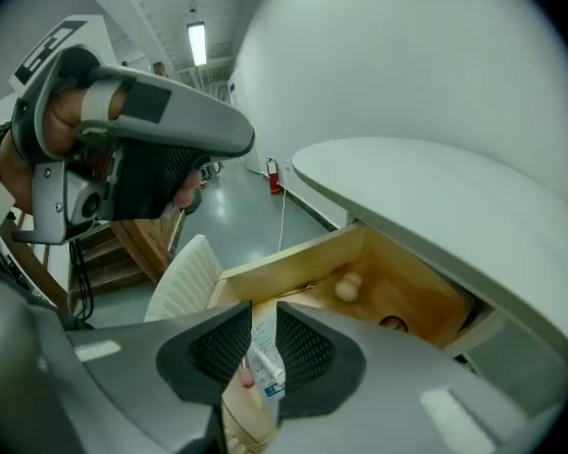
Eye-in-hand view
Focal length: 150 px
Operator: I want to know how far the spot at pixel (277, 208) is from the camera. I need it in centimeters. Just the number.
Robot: 169.3
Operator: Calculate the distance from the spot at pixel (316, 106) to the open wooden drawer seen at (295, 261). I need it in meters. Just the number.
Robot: 1.045
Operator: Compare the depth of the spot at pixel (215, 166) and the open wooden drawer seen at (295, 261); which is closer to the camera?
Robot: open wooden drawer seen at (295, 261)
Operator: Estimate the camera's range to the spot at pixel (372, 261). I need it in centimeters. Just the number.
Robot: 29.9
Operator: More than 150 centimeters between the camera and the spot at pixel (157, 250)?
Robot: No
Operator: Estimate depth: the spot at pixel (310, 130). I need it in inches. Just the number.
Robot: 40.2
